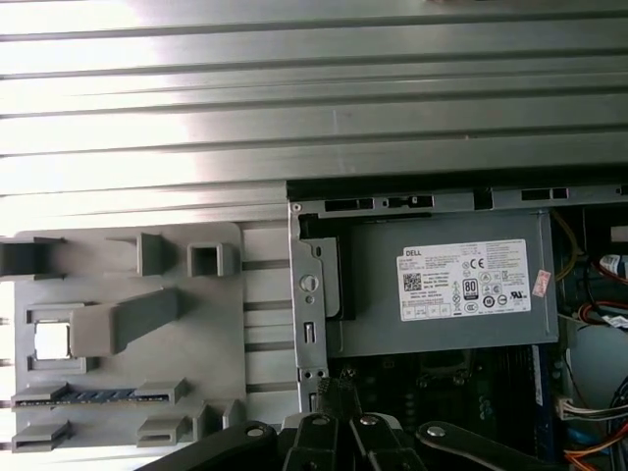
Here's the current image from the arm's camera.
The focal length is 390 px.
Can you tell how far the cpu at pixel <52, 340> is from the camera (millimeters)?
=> Around 356 mm.
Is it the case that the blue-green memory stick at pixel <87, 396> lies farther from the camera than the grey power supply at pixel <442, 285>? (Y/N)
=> Y.
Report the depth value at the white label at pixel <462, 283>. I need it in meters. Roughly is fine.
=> Around 0.23 m.
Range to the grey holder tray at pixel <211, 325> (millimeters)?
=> Roughly 373 mm.
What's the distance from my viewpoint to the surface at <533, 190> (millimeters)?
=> Looks like 219 mm.
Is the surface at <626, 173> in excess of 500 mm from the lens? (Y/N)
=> N.
